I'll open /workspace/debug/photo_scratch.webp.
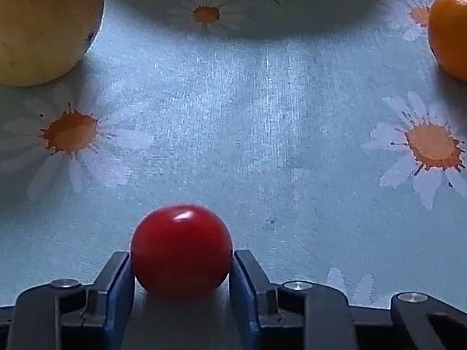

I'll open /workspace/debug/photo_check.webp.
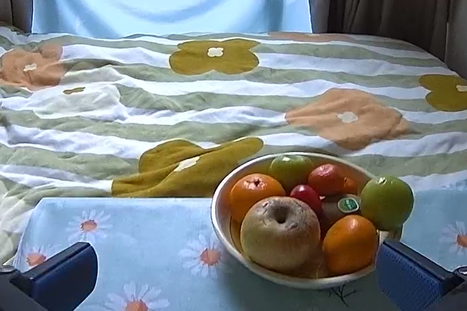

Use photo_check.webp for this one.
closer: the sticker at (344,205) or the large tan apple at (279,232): the large tan apple
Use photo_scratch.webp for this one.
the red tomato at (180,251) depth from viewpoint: 5.4 inches
